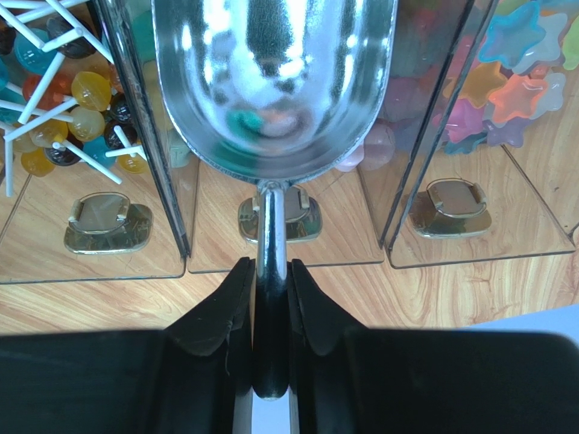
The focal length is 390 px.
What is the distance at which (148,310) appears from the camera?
1.064 ft

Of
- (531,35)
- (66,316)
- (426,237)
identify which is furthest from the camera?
(66,316)

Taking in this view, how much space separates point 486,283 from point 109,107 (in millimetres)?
317

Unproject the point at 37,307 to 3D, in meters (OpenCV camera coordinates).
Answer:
(-0.204, 0.073, 0.304)

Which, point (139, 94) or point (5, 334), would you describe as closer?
point (139, 94)

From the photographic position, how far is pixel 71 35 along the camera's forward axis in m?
0.125

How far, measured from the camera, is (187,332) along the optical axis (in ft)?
0.242

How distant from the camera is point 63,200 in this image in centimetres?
17.4

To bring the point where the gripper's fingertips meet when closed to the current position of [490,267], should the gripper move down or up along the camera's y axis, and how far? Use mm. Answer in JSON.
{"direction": "down", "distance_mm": 24}

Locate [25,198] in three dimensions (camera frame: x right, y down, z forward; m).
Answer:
(-0.119, -0.009, 0.168)

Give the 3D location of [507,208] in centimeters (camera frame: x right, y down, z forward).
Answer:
(10.0, -0.4, 18.2)

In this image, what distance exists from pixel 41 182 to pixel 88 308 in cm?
17.3

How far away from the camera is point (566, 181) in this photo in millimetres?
236

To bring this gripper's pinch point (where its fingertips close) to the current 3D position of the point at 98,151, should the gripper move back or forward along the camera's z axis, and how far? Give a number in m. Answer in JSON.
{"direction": "forward", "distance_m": 0.018}

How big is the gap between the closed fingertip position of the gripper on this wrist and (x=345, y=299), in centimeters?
20.5

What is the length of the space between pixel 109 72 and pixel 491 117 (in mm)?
159

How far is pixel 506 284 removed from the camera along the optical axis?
34.3cm

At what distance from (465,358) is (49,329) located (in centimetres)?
39.1

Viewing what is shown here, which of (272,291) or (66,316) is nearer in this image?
(272,291)

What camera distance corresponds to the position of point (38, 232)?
16.3 centimetres

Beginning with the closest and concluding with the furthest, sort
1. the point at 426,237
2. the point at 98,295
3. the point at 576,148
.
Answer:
the point at 426,237 < the point at 576,148 < the point at 98,295

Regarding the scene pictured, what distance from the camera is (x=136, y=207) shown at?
6.76 inches

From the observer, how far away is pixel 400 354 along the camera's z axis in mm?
33

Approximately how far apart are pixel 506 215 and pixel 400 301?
189 millimetres

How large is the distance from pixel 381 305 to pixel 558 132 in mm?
202

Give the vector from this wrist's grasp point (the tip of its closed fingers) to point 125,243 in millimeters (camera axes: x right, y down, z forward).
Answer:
(-64, -5, 15)

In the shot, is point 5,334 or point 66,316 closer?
point 66,316
